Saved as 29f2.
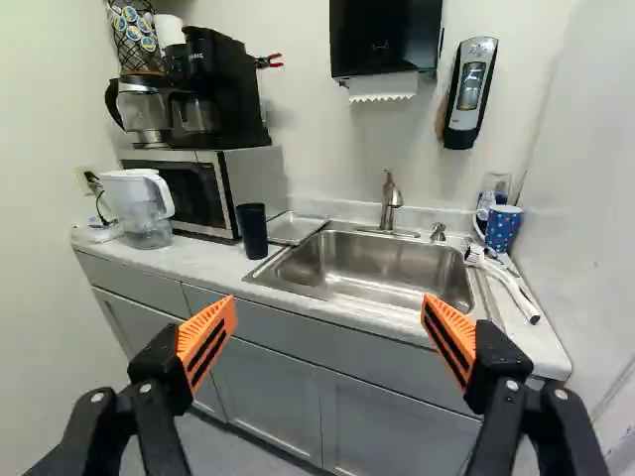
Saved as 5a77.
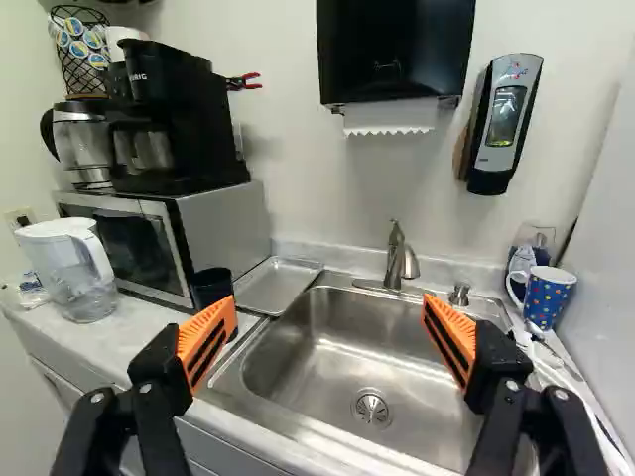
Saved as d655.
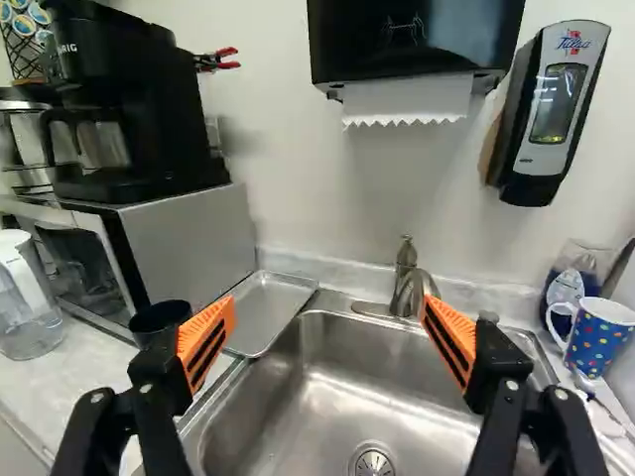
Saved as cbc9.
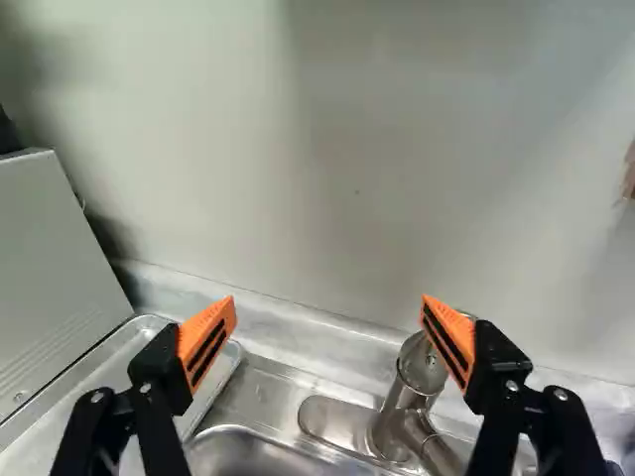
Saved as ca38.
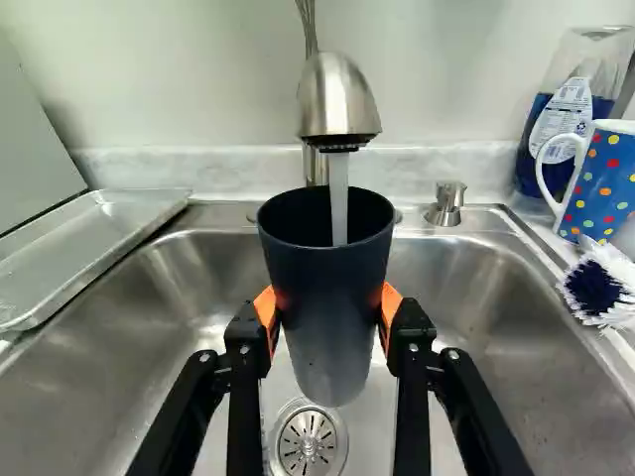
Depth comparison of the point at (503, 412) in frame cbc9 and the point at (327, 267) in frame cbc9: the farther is the point at (327, 267) in frame cbc9.
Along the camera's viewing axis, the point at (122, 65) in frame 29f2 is 94.7 cm out.
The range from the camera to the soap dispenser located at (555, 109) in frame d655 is 39.5 cm.
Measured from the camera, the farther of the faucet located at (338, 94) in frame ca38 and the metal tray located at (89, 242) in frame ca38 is the metal tray.
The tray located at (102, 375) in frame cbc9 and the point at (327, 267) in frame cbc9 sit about 40.4 cm from each other.
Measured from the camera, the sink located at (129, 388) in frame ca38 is 33.3 cm away.
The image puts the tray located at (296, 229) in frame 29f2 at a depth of 101.3 cm.
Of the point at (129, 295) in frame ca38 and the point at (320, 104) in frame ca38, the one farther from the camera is the point at (129, 295) in frame ca38.
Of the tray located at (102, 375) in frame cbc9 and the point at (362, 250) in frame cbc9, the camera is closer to the point at (362, 250) in frame cbc9.
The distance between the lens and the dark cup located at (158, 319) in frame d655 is 42.2 cm.
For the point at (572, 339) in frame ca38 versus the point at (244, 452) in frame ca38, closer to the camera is the point at (244, 452) in frame ca38.
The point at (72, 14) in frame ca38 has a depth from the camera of 35.6 cm.
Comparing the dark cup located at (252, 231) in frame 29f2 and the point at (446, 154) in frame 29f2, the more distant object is the point at (446, 154) in frame 29f2.
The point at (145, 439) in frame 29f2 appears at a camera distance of 8.6 cm.
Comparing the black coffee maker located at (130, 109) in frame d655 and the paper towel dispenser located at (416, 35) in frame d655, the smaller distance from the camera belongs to the paper towel dispenser.
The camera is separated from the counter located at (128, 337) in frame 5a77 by 59.2 cm.
